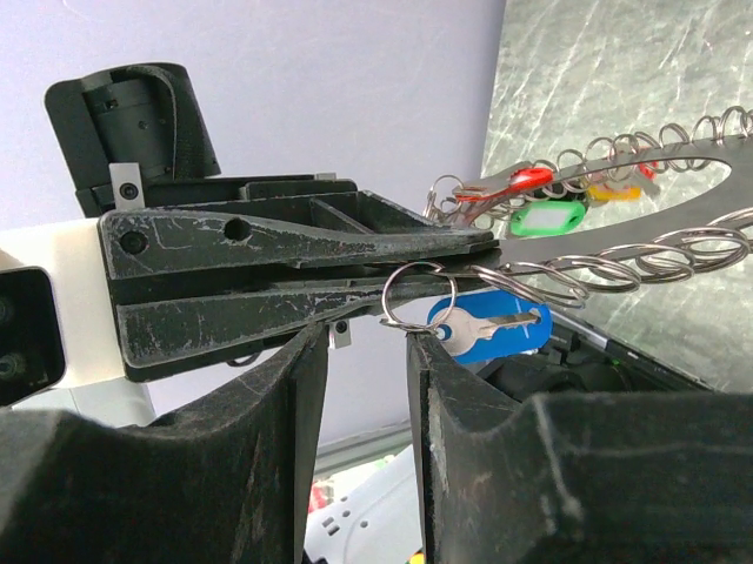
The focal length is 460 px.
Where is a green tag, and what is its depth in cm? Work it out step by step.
Location: (547, 217)
Opposite edges: (510, 219), (584, 216)
Span in the image = √((584 - 510)² + (219 - 216)²) = 74 px
Real span ≈ 3.5 cm
Distance from the camera = focal length × real span / span in the image = 460 × 3.5 / 74 = 21.8 cm
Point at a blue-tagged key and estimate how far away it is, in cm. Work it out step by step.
Location: (492, 323)
Opposite edges: (440, 333), (549, 315)
Span in the image = √((549 - 440)² + (333 - 315)²) = 110 px
Real span ≈ 3.7 cm
Distance from the camera = focal length × real span / span in the image = 460 × 3.7 / 110 = 15.5 cm
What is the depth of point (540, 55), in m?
0.51
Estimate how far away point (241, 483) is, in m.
0.07
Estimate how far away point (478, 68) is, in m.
0.60
